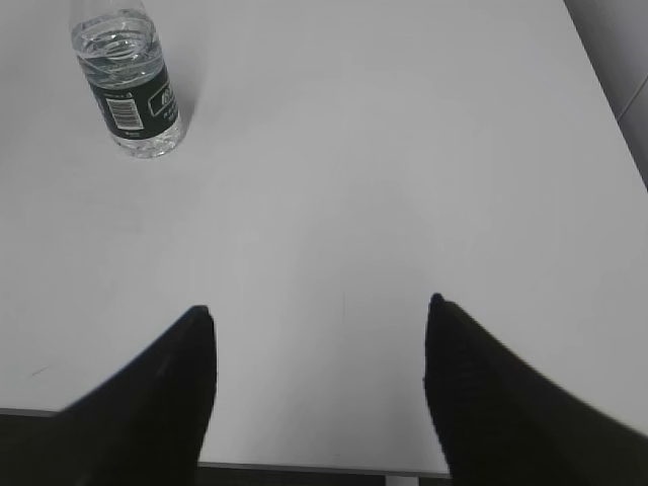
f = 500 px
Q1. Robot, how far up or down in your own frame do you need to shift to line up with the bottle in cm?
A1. up 1.6 centimeters

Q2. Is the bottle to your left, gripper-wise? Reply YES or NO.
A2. YES

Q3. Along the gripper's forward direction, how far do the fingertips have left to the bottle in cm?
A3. 28.5 centimeters

